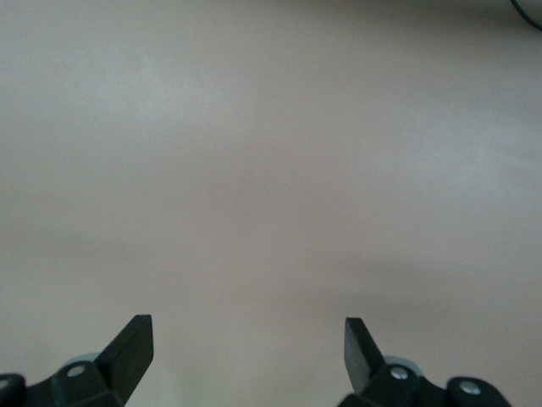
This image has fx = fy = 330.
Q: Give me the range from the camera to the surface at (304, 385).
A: Roughly 65.2 cm from the viewpoint.
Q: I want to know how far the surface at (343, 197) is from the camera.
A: The camera is 59.8 cm from the surface at (343, 197).
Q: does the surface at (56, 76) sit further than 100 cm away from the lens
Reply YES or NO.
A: NO
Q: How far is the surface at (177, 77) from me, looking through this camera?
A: Its depth is about 57.1 cm.
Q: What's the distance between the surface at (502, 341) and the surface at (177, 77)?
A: Close to 78.8 cm.
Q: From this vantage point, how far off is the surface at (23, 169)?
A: Its depth is about 59.6 cm.
